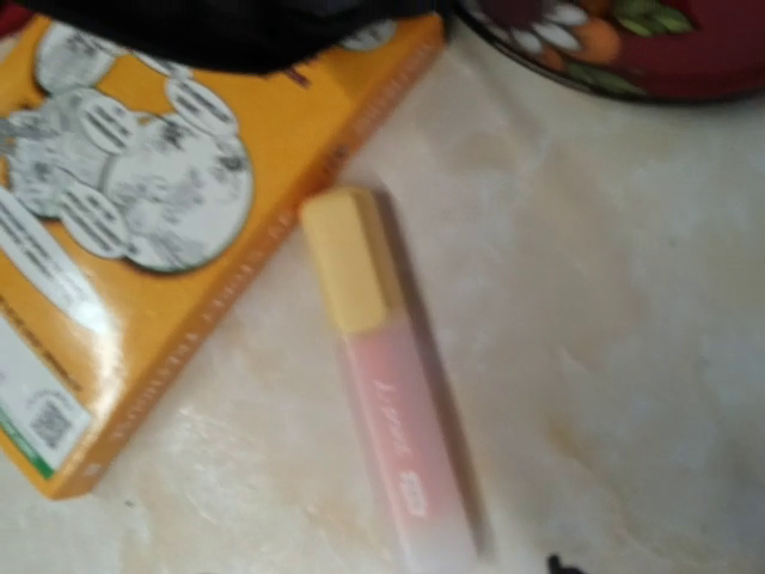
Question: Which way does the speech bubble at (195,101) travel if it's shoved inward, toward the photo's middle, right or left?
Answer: right

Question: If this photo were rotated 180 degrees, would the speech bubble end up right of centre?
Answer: yes

